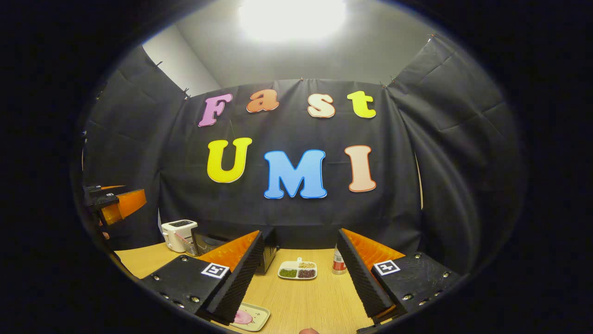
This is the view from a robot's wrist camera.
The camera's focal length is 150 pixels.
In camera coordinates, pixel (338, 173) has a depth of 0.78 m.
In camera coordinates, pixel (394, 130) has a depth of 0.79 m.
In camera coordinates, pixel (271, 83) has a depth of 0.94 m.
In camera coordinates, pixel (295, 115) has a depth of 0.86 m.
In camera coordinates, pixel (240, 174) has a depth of 0.81 m.
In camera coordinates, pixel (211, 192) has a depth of 0.81 m.
